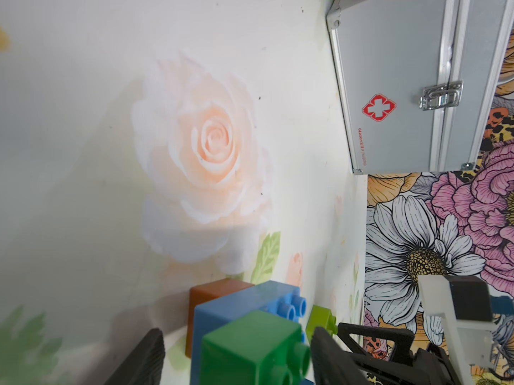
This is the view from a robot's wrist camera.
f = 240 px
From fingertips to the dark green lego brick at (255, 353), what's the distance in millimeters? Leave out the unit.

37

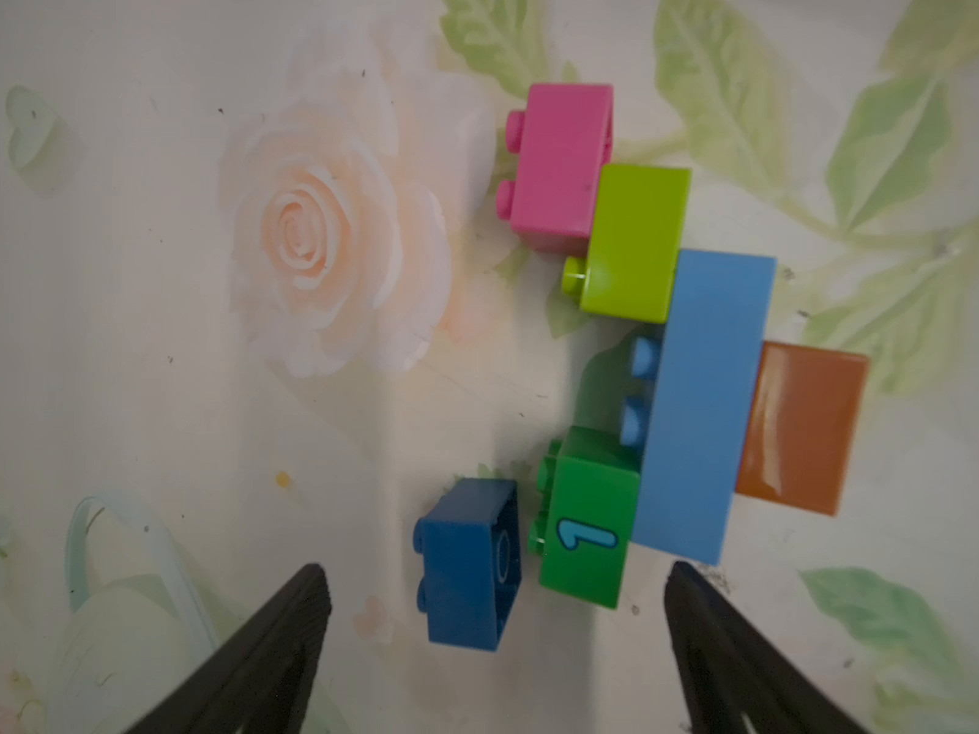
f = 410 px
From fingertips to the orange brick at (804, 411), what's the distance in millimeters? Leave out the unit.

77

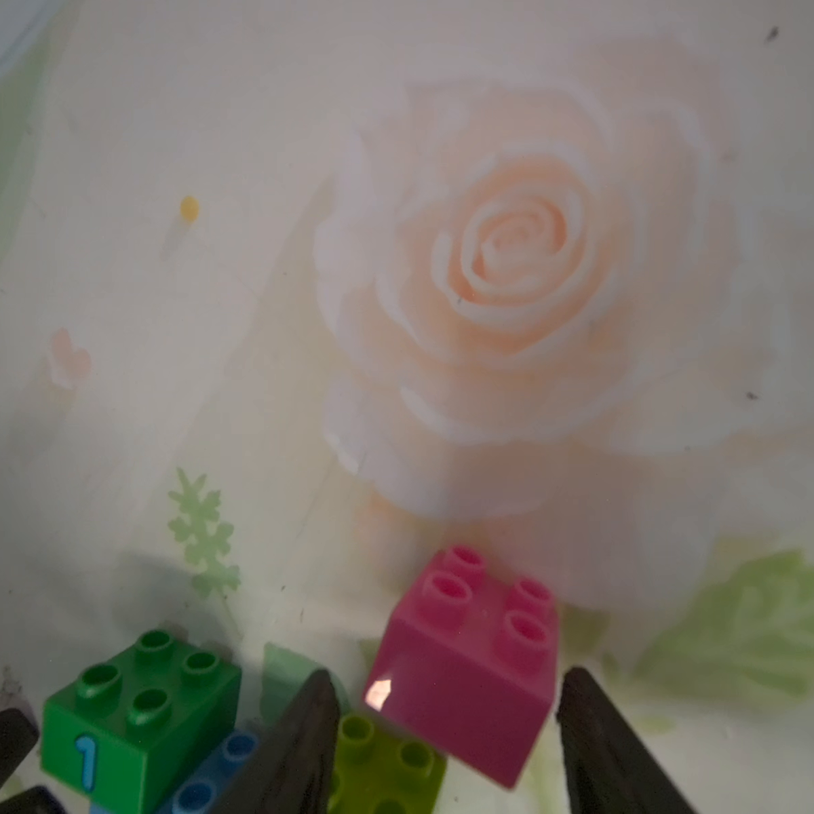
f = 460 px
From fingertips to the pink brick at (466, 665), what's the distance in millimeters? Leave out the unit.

18

